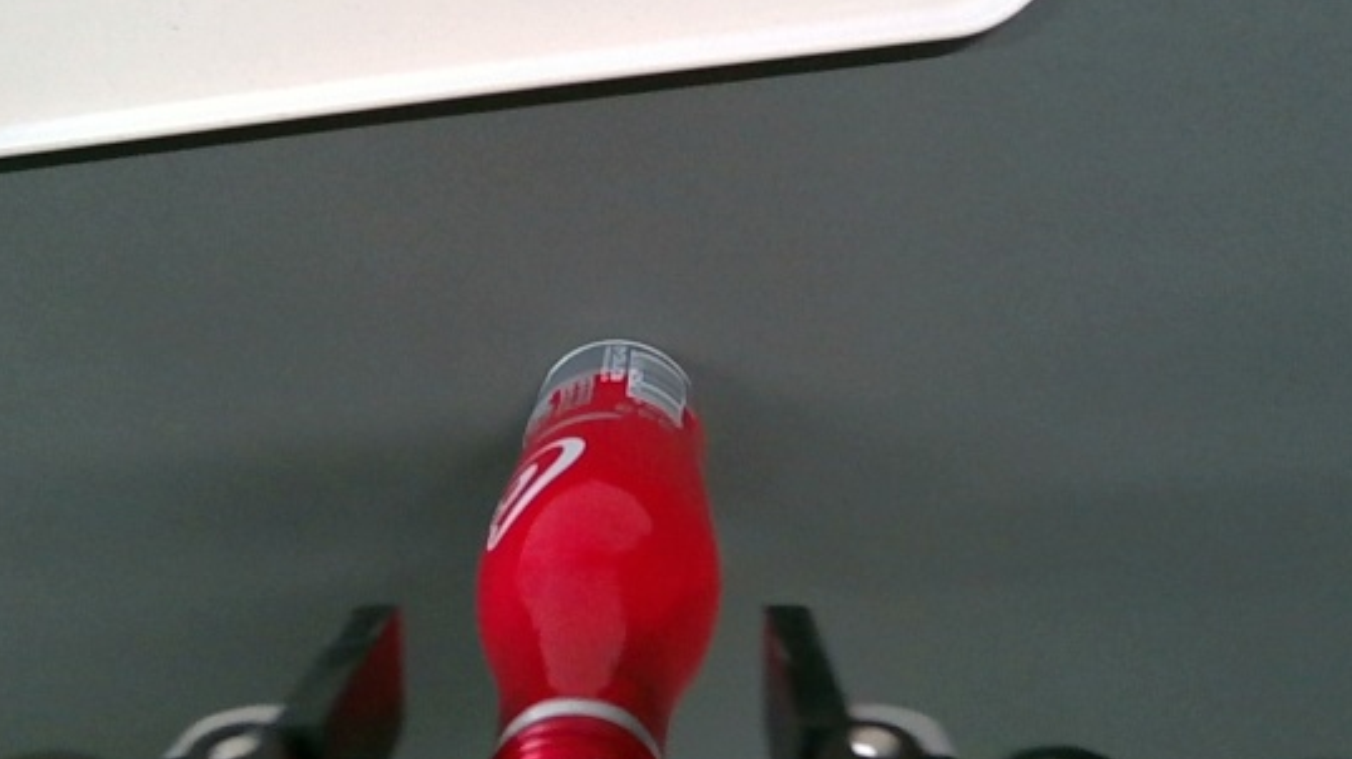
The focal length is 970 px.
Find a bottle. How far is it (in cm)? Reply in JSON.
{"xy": [599, 571], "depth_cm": 18.2}
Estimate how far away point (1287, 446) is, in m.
0.31
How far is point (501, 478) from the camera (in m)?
0.32
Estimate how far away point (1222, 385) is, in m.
0.31
